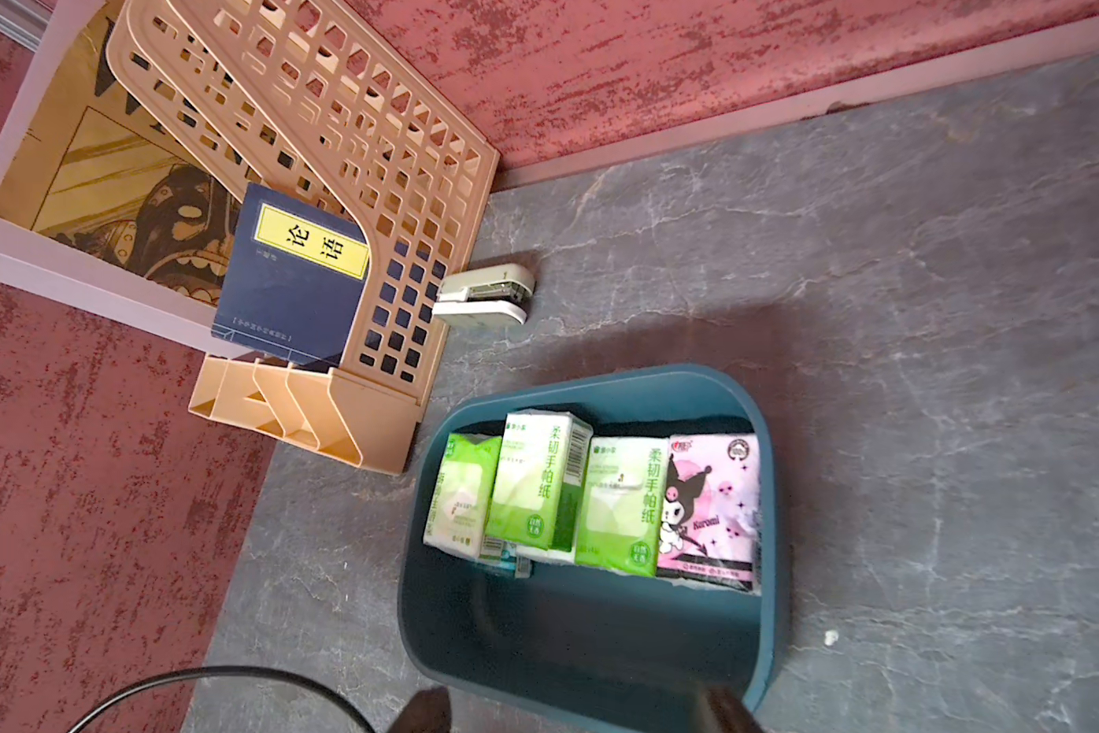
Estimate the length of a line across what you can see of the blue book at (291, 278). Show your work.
True span ≈ 12.8 cm
Opposite edges: (267, 353), (315, 208)
Apparent span = sqrt((315 - 267)^2 + (353 - 208)^2) = 153 px
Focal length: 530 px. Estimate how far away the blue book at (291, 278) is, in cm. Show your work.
Depth = focal length * true span / apparent span = 530 * 12.8 / 153 = 44.3 cm
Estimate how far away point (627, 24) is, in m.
0.358
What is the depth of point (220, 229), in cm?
51.6
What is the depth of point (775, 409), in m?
0.298
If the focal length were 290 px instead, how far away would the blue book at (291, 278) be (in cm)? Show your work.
Depth = focal length * true span / apparent span = 290 * 12.8 / 153 = 24.3 cm
